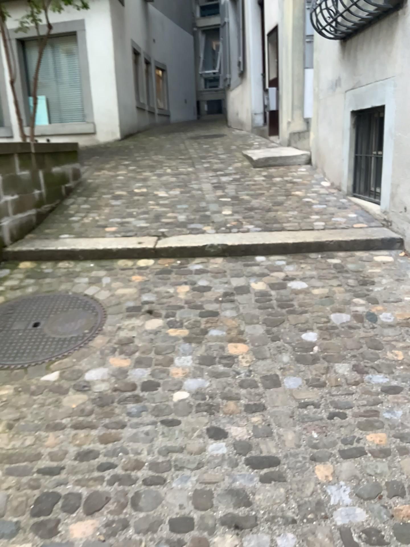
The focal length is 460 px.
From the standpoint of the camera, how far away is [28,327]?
248 centimetres

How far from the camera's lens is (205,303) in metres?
2.63

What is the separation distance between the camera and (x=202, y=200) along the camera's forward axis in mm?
4199

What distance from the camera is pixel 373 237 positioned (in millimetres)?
3275

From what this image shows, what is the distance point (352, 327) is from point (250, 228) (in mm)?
1341

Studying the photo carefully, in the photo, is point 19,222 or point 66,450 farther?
point 19,222

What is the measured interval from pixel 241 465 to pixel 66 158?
343 centimetres

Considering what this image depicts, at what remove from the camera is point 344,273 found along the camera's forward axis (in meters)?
2.91

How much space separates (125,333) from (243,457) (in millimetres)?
955

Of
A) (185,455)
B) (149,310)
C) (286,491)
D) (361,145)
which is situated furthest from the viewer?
(361,145)

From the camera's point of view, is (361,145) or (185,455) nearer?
(185,455)

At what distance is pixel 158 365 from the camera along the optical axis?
7.04ft

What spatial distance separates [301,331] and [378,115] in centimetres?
196

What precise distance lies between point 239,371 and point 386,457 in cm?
70

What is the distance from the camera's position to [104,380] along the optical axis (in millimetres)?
2057

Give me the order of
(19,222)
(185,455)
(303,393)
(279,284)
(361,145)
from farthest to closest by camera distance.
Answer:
(361,145), (19,222), (279,284), (303,393), (185,455)

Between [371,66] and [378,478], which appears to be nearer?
[378,478]

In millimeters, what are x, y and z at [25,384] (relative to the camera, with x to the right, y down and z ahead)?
(-793, 520, 2033)

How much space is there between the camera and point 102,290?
2799 mm

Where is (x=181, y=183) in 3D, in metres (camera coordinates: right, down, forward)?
(-0.24, -0.87, 4.76)

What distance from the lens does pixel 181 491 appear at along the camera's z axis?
1.56 m

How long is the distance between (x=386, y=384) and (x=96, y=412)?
124 centimetres

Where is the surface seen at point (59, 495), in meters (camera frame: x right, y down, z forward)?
(-0.49, 0.77, 1.55)
